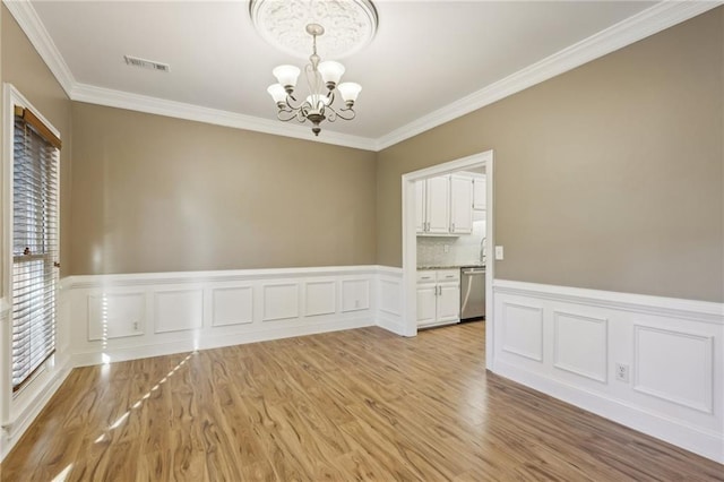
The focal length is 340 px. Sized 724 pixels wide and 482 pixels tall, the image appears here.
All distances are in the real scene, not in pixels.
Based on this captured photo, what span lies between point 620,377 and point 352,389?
201 centimetres

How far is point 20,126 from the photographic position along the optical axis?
2.28m

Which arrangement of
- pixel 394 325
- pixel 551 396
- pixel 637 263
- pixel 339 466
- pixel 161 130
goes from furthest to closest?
pixel 394 325 → pixel 161 130 → pixel 551 396 → pixel 637 263 → pixel 339 466

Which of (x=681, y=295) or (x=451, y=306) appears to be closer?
(x=681, y=295)

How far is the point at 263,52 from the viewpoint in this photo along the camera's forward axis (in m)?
2.75

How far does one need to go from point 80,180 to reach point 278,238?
6.90ft

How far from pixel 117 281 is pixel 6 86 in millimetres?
2101

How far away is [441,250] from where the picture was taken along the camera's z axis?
233 inches

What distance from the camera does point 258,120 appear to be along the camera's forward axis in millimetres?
4277

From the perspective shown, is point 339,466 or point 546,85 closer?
point 339,466

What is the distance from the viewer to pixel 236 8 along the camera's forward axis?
7.36 ft

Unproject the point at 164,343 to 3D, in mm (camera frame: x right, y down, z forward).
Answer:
(-2186, 1134, 3807)

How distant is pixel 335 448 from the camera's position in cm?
212

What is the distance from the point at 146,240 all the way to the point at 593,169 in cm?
429

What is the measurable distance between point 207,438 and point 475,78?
141 inches

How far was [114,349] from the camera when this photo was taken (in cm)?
357

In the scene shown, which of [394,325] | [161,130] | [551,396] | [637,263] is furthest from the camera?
[394,325]

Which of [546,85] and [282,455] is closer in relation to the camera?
[282,455]

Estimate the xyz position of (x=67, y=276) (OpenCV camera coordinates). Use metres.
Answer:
(-2.83, 0.34, 3.30)

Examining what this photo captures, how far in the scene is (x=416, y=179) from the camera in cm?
452

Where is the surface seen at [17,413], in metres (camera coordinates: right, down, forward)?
(-2.21, 1.11, 2.21)

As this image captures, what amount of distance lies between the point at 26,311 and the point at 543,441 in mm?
3616

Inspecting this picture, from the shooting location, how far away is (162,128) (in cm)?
381
